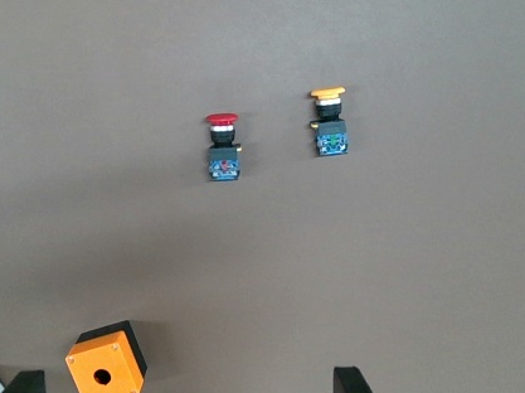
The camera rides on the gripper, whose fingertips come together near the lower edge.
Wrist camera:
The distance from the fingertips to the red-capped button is 44 cm.
